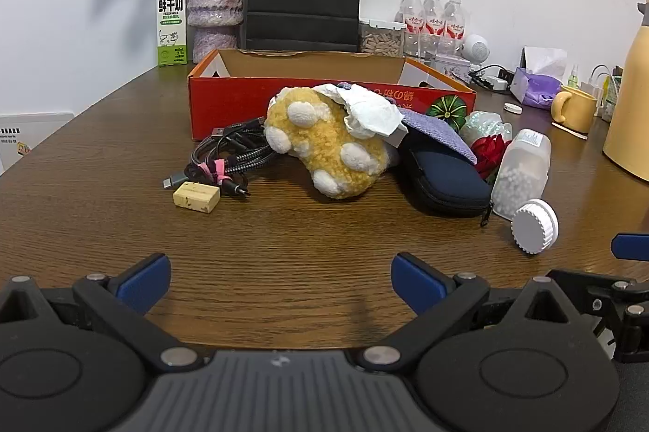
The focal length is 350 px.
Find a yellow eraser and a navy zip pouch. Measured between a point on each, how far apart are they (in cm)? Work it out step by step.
Yellow eraser: at (197, 196), depth ~ 25.7 cm
Navy zip pouch: at (442, 179), depth ~ 25.9 cm
Gap in the image plane ~ 19.4 cm
Depth gap = 25.9 - 25.7 = 0.2 cm
Straight-line distance = sqrt(gap in the image plane**2 + depth gap**2) = sqrt(19.4**2 + 0.2**2) = 19.4 cm
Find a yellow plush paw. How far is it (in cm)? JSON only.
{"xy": [325, 142], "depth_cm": 25.8}
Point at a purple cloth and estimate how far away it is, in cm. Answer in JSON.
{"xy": [437, 131], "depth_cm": 28.8}
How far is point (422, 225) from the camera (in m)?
0.252
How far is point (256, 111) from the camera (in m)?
0.347
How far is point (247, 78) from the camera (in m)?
0.330
